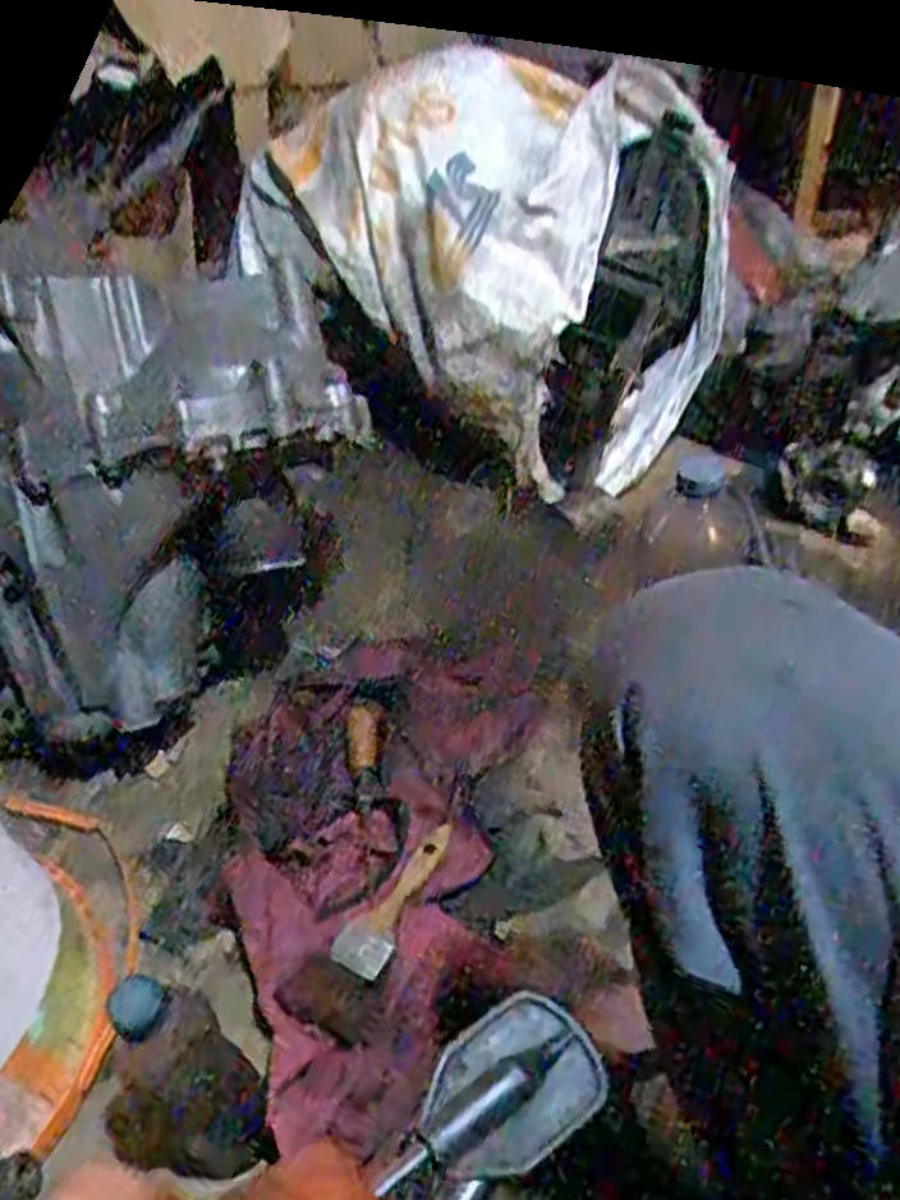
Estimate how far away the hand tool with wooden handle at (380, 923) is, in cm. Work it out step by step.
Opposite edges: (448, 821), (359, 977)
Physical size ≈ 14.9 cm
Size in the image = √((448 − 359)² + (977 − 821)²) = 180 px
Focal length ≈ 950 px
Distance from the camera = focal length × physical size ÷ size in the image = 950 × 14.9 ÷ 180 = 78.6 cm
